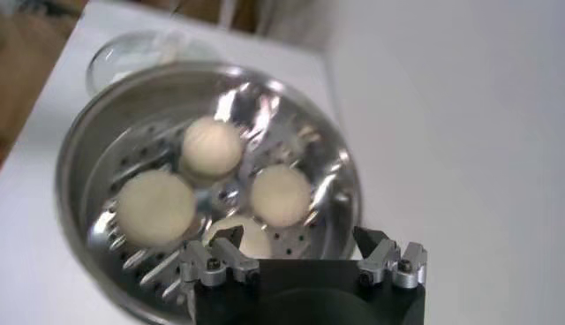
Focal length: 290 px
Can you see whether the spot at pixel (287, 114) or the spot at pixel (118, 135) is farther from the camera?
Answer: spot at pixel (287, 114)
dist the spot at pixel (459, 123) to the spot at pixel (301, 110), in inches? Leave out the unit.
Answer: 8.9
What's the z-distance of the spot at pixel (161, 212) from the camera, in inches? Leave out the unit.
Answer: 10.6
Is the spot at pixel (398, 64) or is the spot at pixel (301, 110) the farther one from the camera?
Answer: spot at pixel (398, 64)
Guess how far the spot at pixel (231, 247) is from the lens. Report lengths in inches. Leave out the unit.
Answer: 6.6
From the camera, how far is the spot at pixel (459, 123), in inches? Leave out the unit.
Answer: 15.9
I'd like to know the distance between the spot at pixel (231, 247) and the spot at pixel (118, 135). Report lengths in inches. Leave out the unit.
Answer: 9.8
